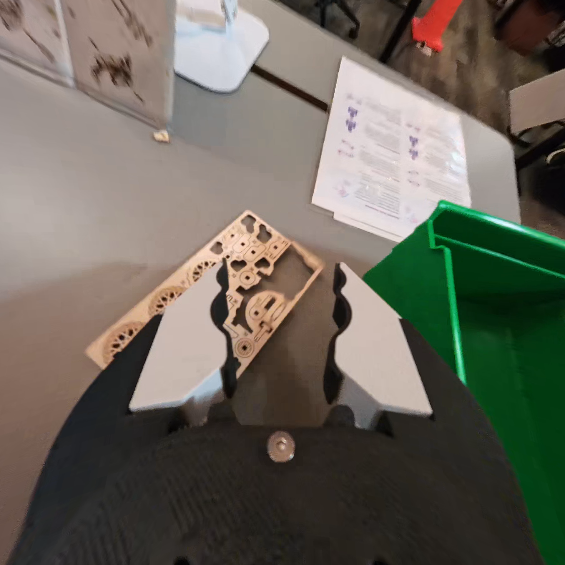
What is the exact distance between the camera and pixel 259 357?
0.189 metres

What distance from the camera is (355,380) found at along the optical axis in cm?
6.7

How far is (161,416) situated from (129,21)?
0.269 m

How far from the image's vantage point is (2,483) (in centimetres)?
13.0

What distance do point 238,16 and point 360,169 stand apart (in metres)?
0.266

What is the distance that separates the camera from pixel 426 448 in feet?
0.174

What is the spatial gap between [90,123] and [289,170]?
0.186 meters

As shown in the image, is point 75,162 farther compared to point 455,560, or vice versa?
point 75,162

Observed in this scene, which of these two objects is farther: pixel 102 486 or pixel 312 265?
pixel 312 265

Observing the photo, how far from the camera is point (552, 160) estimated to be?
191.7 centimetres

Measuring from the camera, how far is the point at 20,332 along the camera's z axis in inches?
5.99

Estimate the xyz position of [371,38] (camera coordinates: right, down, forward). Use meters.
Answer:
(0.692, -1.901, 1.844)

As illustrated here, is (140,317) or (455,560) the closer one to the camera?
(455,560)

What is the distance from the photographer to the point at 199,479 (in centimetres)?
4.5

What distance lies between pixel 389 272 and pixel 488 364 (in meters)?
0.164

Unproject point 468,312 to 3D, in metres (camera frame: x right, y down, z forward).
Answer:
(0.203, 0.033, 0.259)

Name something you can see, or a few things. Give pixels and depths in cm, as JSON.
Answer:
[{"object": "printed paper", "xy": [391, 159], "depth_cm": 31.2}, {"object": "green bin", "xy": [489, 305], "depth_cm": 26.7}, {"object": "grey table", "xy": [91, 214], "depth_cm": 18.8}, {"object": "thin laser-cut wooden parts sheet", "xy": [253, 253], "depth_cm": 21.3}]

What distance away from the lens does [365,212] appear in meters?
0.267
